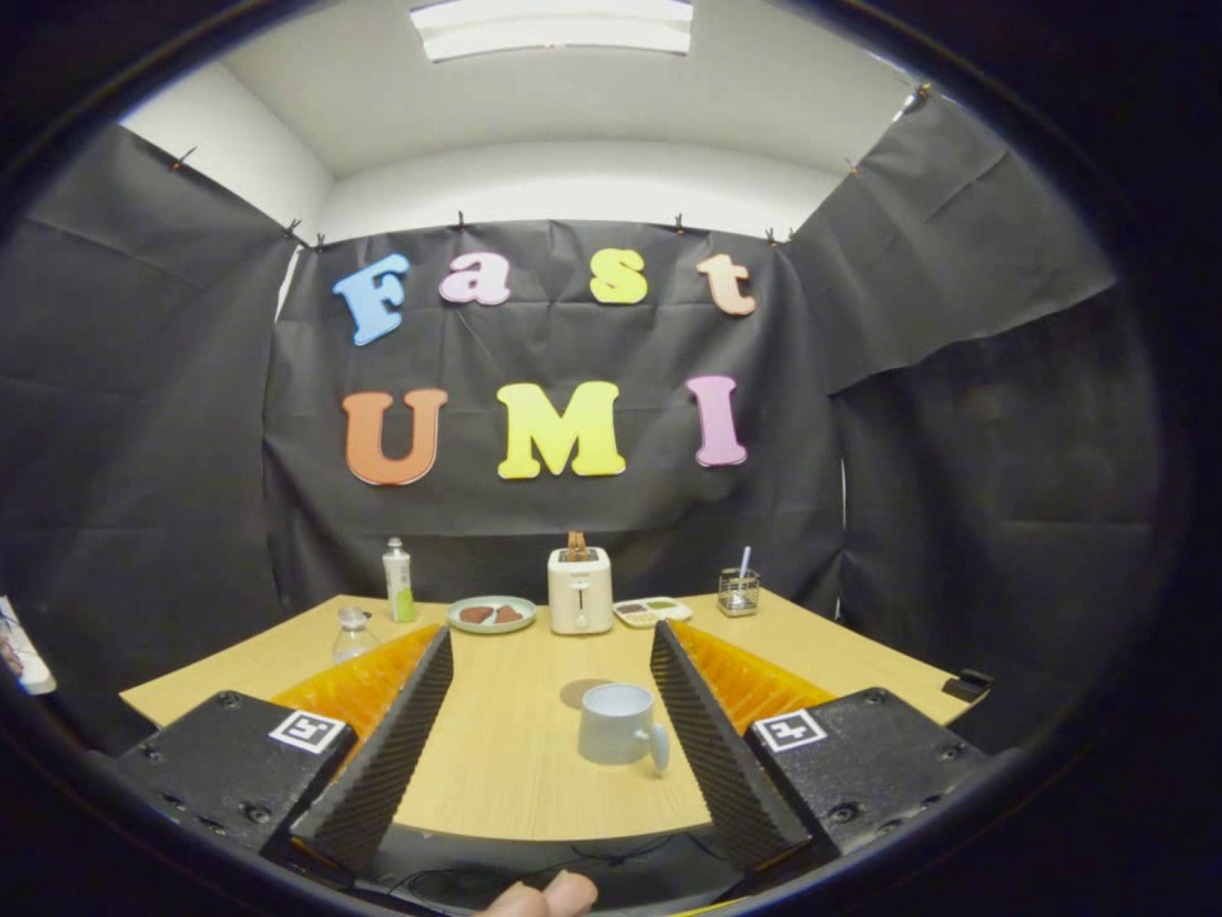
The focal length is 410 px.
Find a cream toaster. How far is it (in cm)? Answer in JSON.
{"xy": [577, 577], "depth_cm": 75.3}
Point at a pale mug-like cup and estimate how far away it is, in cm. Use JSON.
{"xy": [623, 736], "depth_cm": 31.4}
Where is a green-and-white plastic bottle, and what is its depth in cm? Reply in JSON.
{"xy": [396, 562], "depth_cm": 80.7}
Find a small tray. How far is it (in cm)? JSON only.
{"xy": [651, 609], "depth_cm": 84.7}
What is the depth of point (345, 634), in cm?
34.1
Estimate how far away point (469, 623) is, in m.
0.769
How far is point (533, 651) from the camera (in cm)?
66.9
